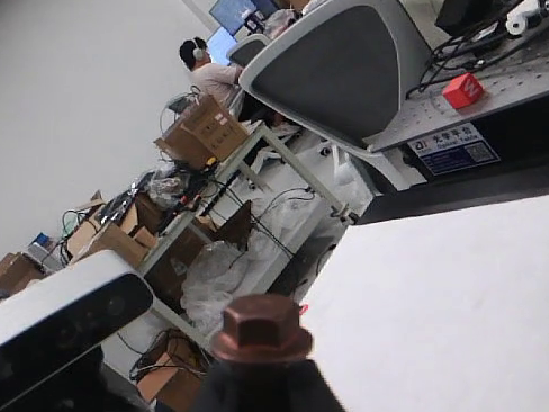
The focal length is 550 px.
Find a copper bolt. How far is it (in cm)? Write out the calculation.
Pixel: (260, 332)
Edges: (262, 295), (262, 361)
Size in the image = 361 - 295 = 66 px
Actual size ~ 1.3 cm
Depth = focal length * actual size / size in the image = 550 * 1.3 / 66 = 10.8 cm
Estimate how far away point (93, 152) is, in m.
3.948
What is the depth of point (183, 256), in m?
3.265
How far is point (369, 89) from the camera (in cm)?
132.1
